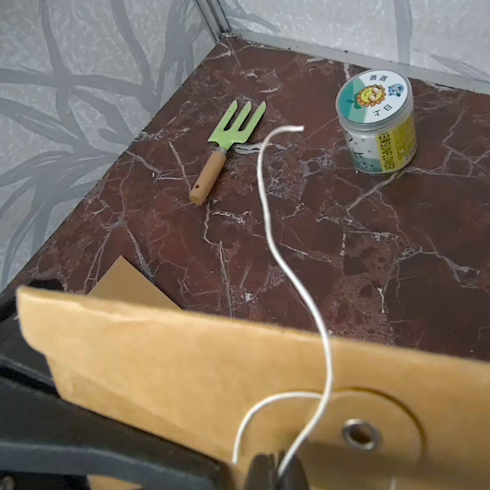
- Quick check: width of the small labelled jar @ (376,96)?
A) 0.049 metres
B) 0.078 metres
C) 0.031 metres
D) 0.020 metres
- B
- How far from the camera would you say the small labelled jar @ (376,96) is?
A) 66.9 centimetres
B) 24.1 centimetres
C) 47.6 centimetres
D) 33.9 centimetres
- C
